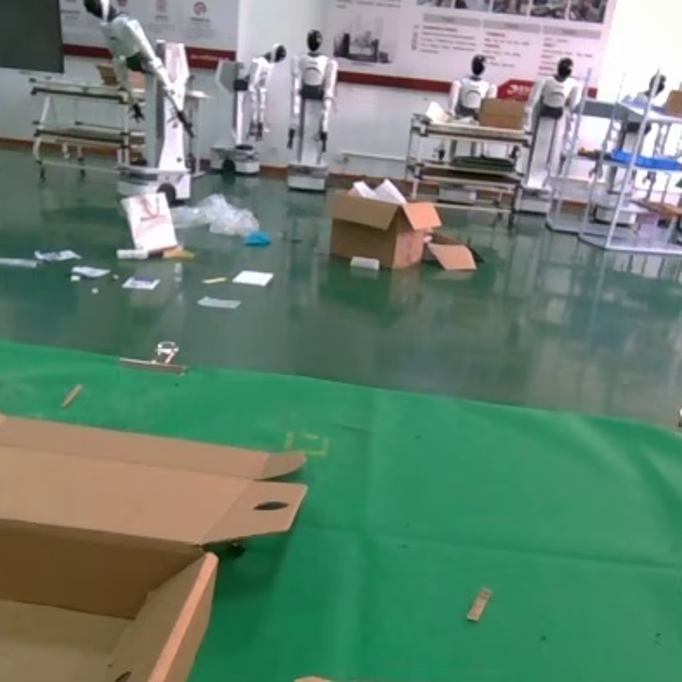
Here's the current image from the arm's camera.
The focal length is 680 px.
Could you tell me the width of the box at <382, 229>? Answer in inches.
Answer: approximately 14.4 inches
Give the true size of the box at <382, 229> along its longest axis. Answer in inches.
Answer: approximately 22.5 inches
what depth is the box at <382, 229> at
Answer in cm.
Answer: approximately 402.1 centimetres
